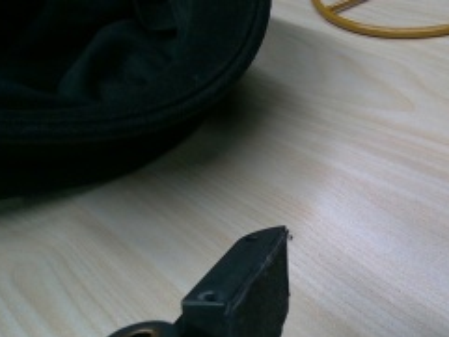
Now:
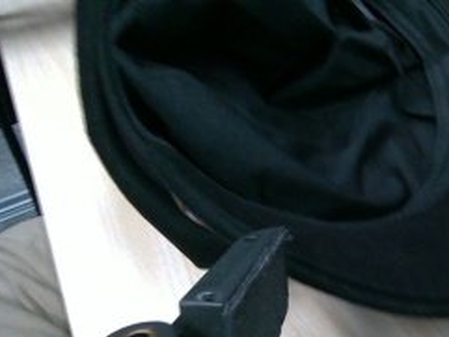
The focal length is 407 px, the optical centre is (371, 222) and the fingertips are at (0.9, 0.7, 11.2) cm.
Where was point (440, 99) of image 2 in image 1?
[177, 7]
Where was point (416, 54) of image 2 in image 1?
out of view
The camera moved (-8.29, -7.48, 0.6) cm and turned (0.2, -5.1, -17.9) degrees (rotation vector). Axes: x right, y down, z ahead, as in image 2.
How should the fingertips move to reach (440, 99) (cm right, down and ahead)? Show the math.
Same point in image 1: (177, 7)
Lens distortion: small
With the camera's turn undone = (177, 7) rotated by (-0.2, 5.1, 17.9) degrees = (291, -27)
Disparity in x = 291 - 440 = -149 px
Pixels from centre = 291 - 371 = -80 px
Depth = (focal length * move right - pixels from centre * move ahead) / disparity = (407 * (-8.29) - (-80) * 0.6) / (-149) = (-3374.03 - (-48)) / (-149) = -3326.03 / (-149) = 22.3 cm
Right of the camera = (x - centre x) * depth / focal length = (440 - 371) * 22.3 / 407 = 3.8 cm
Down from the camera = (y - centre y) * depth / focal length = (99 - 222) * 22.3 / 407 = -6.7 cm
Offset = (right, down, depth) - fingertips = (3.8, -6.7, 22.3) - (0.9, 0.7, 11.2) = (2.9, -7.4, 11.1) cm
Between the fingers? no
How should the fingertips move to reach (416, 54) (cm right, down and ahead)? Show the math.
Same point in image 1: out of view, so can't triangulate
Estimated depth ≈ 24.2 cm
Right of the camera = (x - centre x) * depth / focal length = (416 - 371) * 24.2 / 407 = 2.7 cm
Down from the camera = (y - centre y) * depth / focal length = (54 - 222) * 24.2 / 407 = -10.0 cm
Offset = (right, down, depth) - fingertips = (2.7, -10.0, 24.2) - (0.9, 0.7, 11.2) = (1.8, -10.7, 13.0) cm
Between the fingers? no
